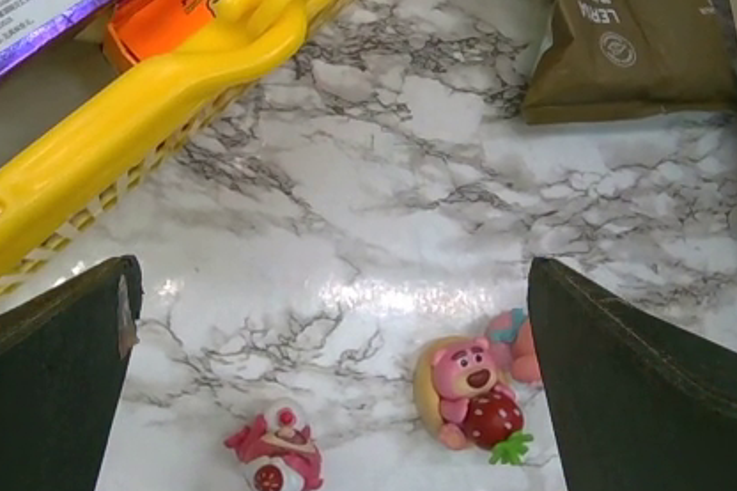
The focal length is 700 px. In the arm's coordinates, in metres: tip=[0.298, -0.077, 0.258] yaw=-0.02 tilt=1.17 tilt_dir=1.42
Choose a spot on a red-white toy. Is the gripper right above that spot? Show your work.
Red-white toy: at (275, 447)
Where the gripper would land: (214, 341)
Gap right in the image ≈ 0.027 m
Gap up in the image ≈ -0.051 m
Image right, in the arm's axes = (cos(yaw), sin(yaw)) = (cos(-0.02), sin(-0.02)) = (1.000, -0.020)
Image up, in the arm's axes = (-sin(yaw), cos(yaw)) = (0.020, 1.000)
Move = gap right × image right + gap up × image up = 0.027 × (1.000, -0.020) + (-0.051) × (0.020, 1.000) = (0.026, -0.052) m
Target = tip + move = (0.298, -0.077) + (0.026, -0.052) = (0.324, -0.129) m
Distance to move = √(0.026² + (-0.052)²) = 0.058 m
Lined up (within 0.02 m)? 0.058 ≥ 0.02, so no
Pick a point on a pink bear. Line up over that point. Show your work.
Pink bear: at (465, 367)
Where the gripper would land: (214, 341)
Gap right in the image ≈ 0.131 m
Gap up in the image ≈ -0.013 m
Image right, in the arm's axes = (cos(yaw), sin(yaw)) = (cos(-0.02), sin(-0.02)) = (1.000, -0.020)
Image up, in the arm's axes = (-sin(yaw), cos(yaw)) = (0.020, 1.000)
Move = gap right × image right + gap up × image up = 0.131 × (1.000, -0.020) + (-0.013) × (0.020, 1.000) = (0.131, -0.016) m
Target = tip + move = (0.298, -0.077) + (0.131, -0.016) = (0.429, -0.093) m
Distance to move = √(0.131² + (-0.016)²) = 0.132 m
Lined up already (within 0.02 m)? 0.132 ≥ 0.02, so no
